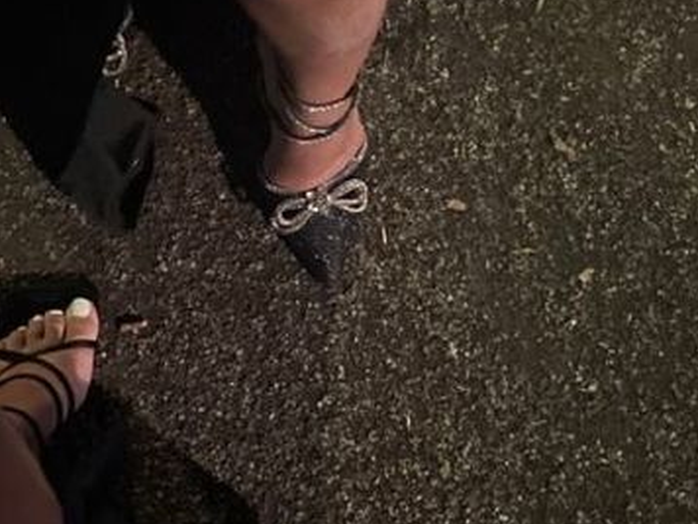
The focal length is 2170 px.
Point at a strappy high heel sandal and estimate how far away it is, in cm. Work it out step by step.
Position in the image: (326, 201)
Edge pixels: (273, 59), (332, 289)
Span in the image = √((332 − 273)² + (289 − 59)²) = 237 px
Physical span ≈ 20.0 cm
Depth = focal length × physical span ÷ span in the image = 2170 × 20.0 ÷ 237 = 183.1 cm
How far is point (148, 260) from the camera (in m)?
1.862
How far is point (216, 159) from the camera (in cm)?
187.9
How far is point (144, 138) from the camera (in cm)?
185.4
